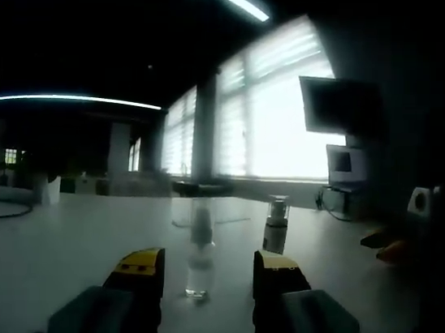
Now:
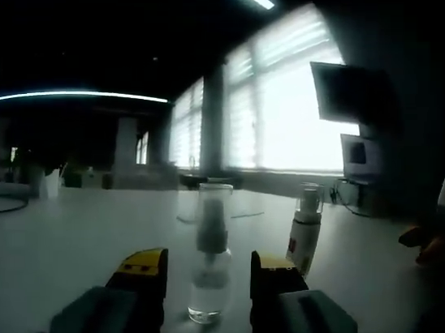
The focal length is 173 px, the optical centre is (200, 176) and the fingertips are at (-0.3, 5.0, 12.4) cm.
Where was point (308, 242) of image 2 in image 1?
[277, 242]
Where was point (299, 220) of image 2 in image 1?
[270, 224]
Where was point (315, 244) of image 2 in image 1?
[283, 244]
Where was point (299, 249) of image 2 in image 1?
[269, 248]
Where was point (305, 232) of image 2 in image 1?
[274, 234]
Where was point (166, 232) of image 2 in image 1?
[160, 235]
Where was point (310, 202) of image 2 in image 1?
[278, 210]
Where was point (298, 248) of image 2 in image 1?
[269, 247]
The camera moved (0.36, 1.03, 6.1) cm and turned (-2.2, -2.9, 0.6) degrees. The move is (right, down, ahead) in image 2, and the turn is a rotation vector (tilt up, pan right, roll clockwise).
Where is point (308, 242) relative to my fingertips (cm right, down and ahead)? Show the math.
Same point in image 1: (277, 242)
Lens distortion: too large to triangulate
Depth ≈ 14.4 cm
Right of the camera ≈ 11.3 cm
Down from the camera ≈ 6.9 cm
From the fingertips = (right, down, depth) - fingertips = (11.3, 6.9, 14.4) - (-0.3, 5.0, 12.4) = (11.6, 1.9, 2.0) cm
Between the fingers? no
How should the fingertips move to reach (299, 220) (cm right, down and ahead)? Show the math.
Same point in image 1: (270, 224)
Lens distortion: too large to triangulate
Depth ≈ 15.8 cm
Right of the camera ≈ 10.5 cm
Down from the camera ≈ 4.7 cm
From the fingertips = (right, down, depth) - fingertips = (10.5, 4.7, 15.8) - (-0.3, 5.0, 12.4) = (10.8, -0.3, 3.4) cm
Between the fingers? no
